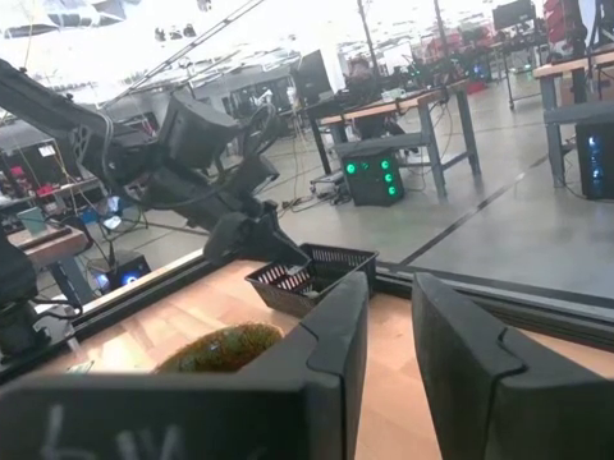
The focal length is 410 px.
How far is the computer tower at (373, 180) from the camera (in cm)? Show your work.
Real span ≈ 52.7 cm
Endpoints: (367, 149), (378, 204)
Apparent span = √((378 − 367)² + (204 − 149)²) = 56 px
Depth = focal length × real span ÷ apparent span = 410 × 52.7 ÷ 56 = 385.8 cm
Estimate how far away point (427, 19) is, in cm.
374.2
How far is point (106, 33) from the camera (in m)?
4.278
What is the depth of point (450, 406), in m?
0.079
